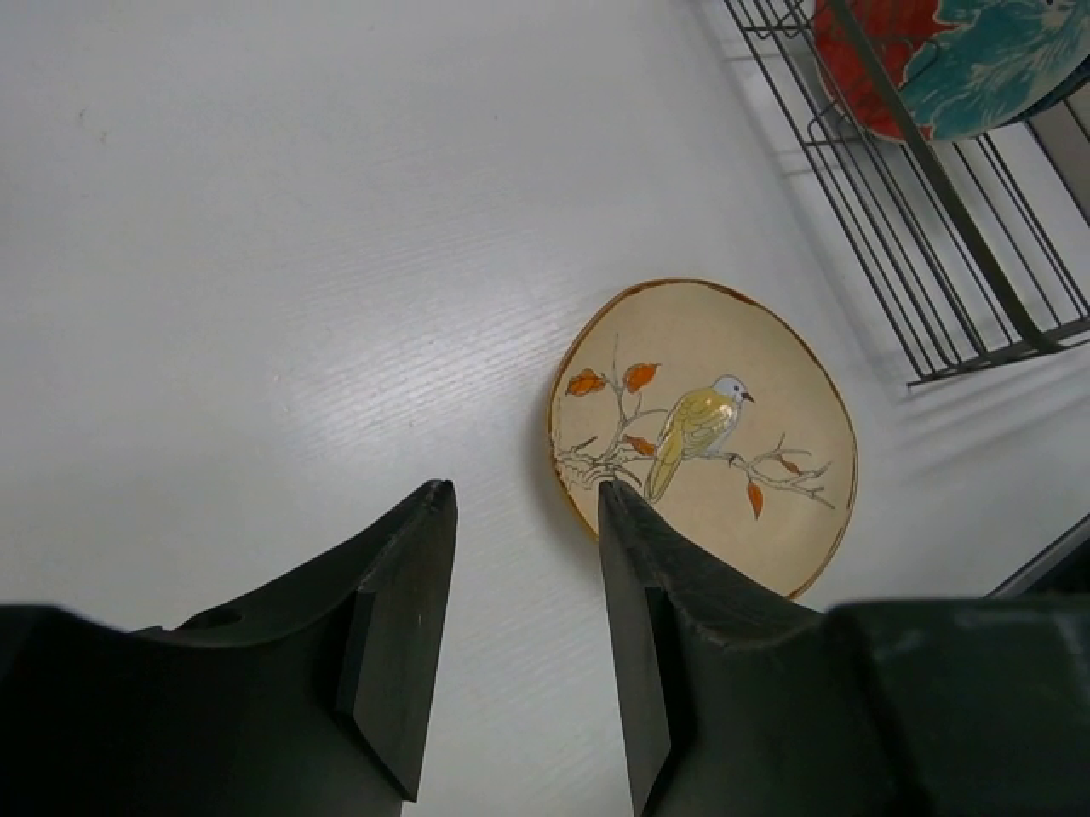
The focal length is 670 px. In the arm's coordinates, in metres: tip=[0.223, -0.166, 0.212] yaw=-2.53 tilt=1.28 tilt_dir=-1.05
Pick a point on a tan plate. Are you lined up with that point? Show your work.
Tan plate: at (690, 395)
Where the gripper would land, going straight down: (421, 594)
Error right in the image: about 0.154 m
Error up in the image: about 0.120 m
Image right, in the arm's axes = (cos(yaw), sin(yaw)) = (cos(-2.53), sin(-2.53)) = (-0.819, -0.574)
Image up, in the arm's axes = (-sin(yaw), cos(yaw)) = (0.574, -0.819)
Move = error right * image right + error up * image up = 0.154 * (-0.819, -0.574) + 0.120 * (0.574, -0.819) = (-0.057, -0.187) m
Goal = tip + move = (0.223, -0.166) + (-0.057, -0.187) = (0.166, -0.353) m
Distance to move = sqrt((-0.057)^2 + (-0.187)^2) = 0.195 m
Lined up (within 0.02 m)? 0.195 >= 0.02, so no
